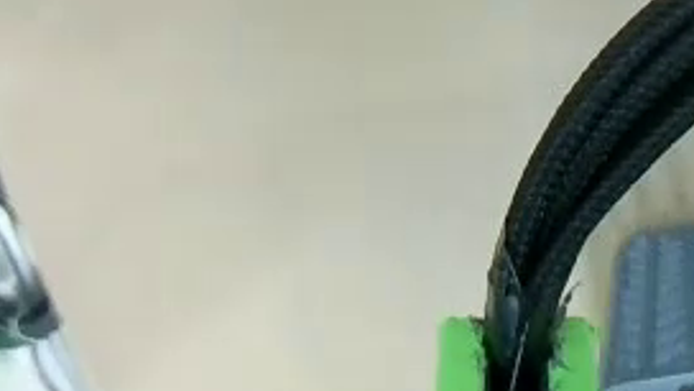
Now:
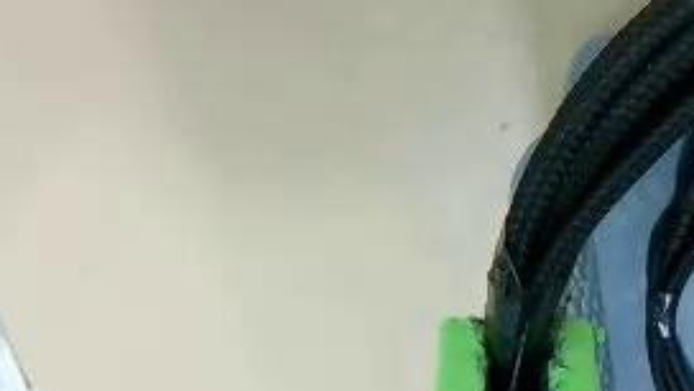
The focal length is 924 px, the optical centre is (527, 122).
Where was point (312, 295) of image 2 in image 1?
out of view
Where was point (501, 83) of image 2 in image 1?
hidden
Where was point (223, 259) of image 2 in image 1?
out of view
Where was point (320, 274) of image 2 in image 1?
out of view
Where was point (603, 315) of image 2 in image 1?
out of view
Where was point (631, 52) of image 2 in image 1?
on the gripper
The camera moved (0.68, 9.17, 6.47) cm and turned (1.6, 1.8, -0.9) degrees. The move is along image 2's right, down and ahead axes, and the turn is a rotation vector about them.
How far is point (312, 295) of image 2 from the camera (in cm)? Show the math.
Same point in image 1: out of view, so can't triangulate
Depth ~ 39.5 cm
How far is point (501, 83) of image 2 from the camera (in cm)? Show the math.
Same point in image 1: hidden, so can't triangulate
Depth ~ 35.7 cm
